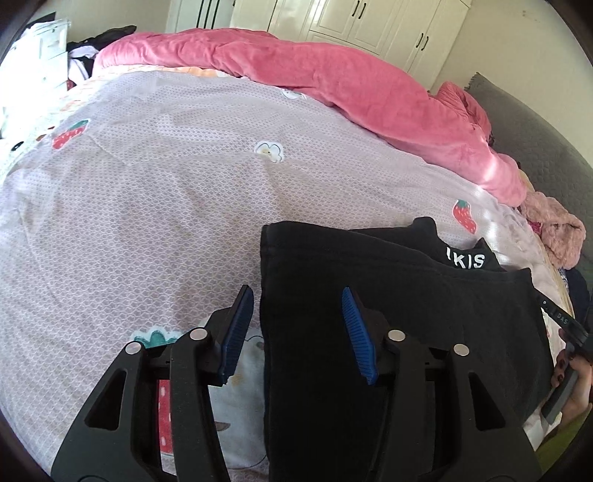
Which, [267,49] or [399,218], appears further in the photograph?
[267,49]

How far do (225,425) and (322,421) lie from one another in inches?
1.97

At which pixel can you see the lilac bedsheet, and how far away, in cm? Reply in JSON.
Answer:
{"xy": [156, 193], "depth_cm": 15.2}

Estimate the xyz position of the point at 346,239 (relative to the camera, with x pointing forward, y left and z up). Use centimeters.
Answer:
(14.3, -3.2, -0.2)

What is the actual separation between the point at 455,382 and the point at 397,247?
119 mm

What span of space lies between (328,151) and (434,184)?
192 mm

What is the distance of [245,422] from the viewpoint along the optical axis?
3.44 inches

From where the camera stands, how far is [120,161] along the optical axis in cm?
15.7

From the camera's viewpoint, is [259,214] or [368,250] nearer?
[368,250]

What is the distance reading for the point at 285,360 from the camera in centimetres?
10.3

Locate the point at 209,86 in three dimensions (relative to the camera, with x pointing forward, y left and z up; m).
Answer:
(0.289, 0.138, 0.240)

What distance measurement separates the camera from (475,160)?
0.341 m

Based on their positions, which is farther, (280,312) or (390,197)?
(390,197)

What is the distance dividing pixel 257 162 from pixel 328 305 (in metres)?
0.148

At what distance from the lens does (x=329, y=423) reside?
0.087 m

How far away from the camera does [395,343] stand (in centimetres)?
6.9

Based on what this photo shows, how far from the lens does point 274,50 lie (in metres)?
0.384

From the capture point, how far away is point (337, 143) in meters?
0.285
